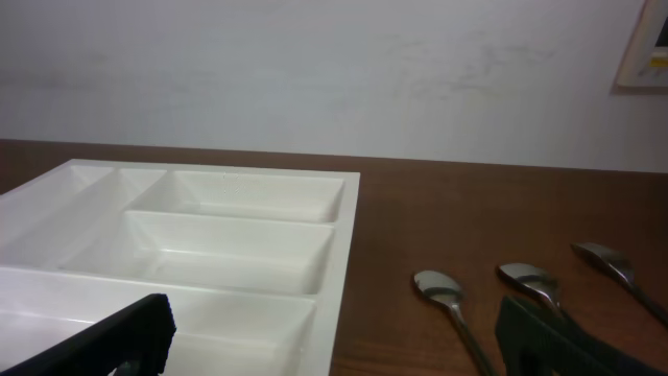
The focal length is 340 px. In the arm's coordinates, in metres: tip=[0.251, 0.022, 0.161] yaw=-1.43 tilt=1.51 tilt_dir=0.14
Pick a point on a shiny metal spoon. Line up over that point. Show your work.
Shiny metal spoon: at (523, 276)
Where the gripper would land: below the picture
Gap right in the picture ≈ 0.194 m
Gap up in the picture ≈ 0.193 m
Picture right, in the arm's axes = (cos(yaw), sin(yaw)) = (cos(-1.43), sin(-1.43)) = (0.140, -0.990)
Picture up, in the arm's axes = (-sin(yaw), cos(yaw)) = (0.990, 0.140)
Move = gap right · picture right + gap up · picture up = 0.194 · (0.140, -0.990) + 0.193 · (0.990, 0.140) = (0.218, -0.165) m
New position = tip + move = (0.251, 0.022) + (0.218, -0.165) = (0.469, -0.143) m
Length of the move = √(0.218² + (-0.165)²) = 0.273 m
Lined up before the move (within 0.02 m)? 0.273 ≥ 0.02, so no
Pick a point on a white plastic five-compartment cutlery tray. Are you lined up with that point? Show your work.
White plastic five-compartment cutlery tray: at (221, 236)
Where the gripper would land: below the picture
Gap right in the picture ≈ -0.123 m
Gap up in the picture ≈ 0.238 m
Picture right, in the arm's axes = (cos(yaw), sin(yaw)) = (cos(-1.43), sin(-1.43)) = (0.140, -0.990)
Picture up, in the arm's axes = (-sin(yaw), cos(yaw)) = (0.990, 0.140)
Move = gap right · picture right + gap up · picture up = -0.123 · (0.140, -0.990) + 0.238 · (0.990, 0.140) = (0.218, 0.155) m
New position = tip + move = (0.251, 0.022) + (0.218, 0.155) = (0.469, 0.177) m
Length of the move = √(0.218² + 0.155²) = 0.267 m
Lined up (within 0.02 m)? 0.267 ≥ 0.02, so no
